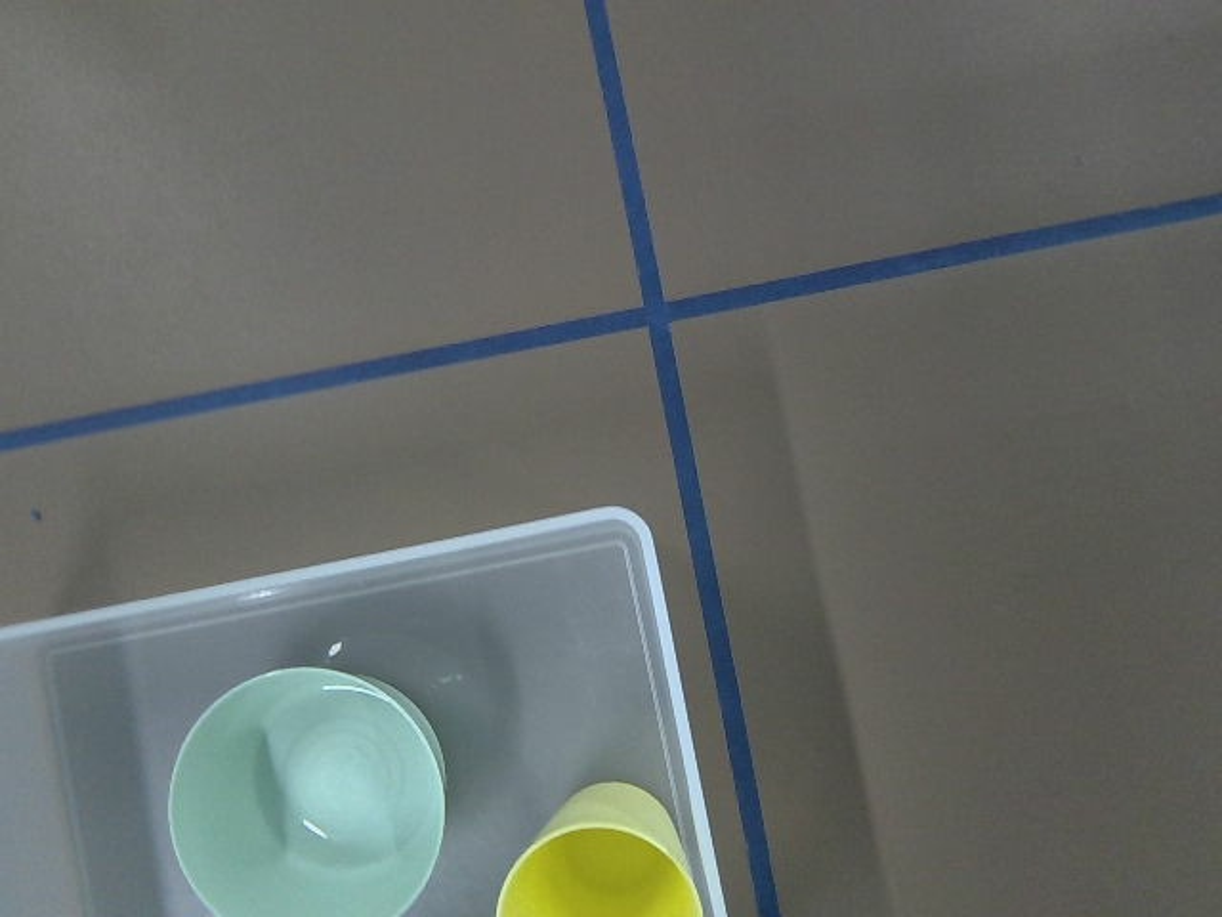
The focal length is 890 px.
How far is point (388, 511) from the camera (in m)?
0.42
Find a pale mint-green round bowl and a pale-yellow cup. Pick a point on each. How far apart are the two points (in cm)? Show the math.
Pale mint-green round bowl: at (308, 788), depth ≈ 42.0 cm
Pale-yellow cup: at (608, 858), depth ≈ 39.8 cm
Gap across the image ≈ 14.4 cm
Depth gap = 42.0 − 39.8 = 2.2 cm
Total distance = √(gap across the image² + depth gap²) = √(14.4² + 2.2²) = 14.6 cm
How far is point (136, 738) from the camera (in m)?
0.43
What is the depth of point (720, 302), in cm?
41.6
